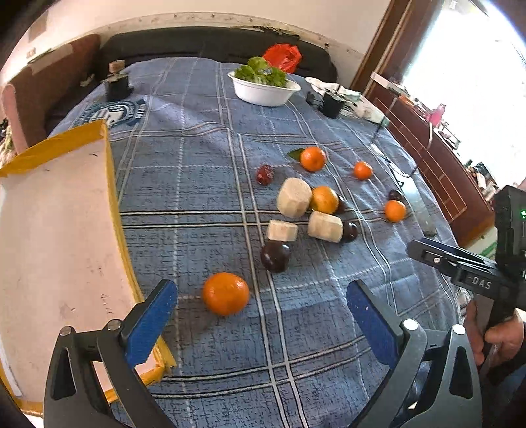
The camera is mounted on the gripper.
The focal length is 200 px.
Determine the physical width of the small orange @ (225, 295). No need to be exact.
36 millimeters.
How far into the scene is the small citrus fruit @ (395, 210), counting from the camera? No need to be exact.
261 millimeters.
